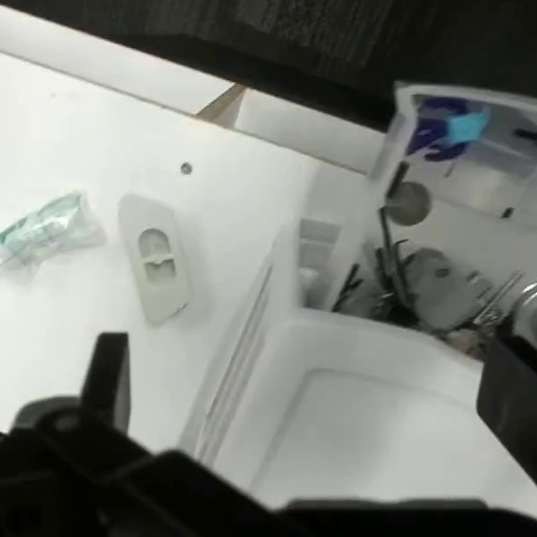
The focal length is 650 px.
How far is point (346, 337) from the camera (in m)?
0.276
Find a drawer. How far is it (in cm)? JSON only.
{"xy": [472, 237], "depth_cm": 30.3}
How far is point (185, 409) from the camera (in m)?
0.508
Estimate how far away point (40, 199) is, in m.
0.453
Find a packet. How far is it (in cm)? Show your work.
Pixel: (44, 229)
Edges: (33, 210), (49, 259)
Size in pixels = √((49 - 33)² + (259 - 210)²) = 52 px
True size ≈ 3.7 cm
Depth = focal length · true size / size in pixels = 650 · 3.7 / 52 = 46.2 cm
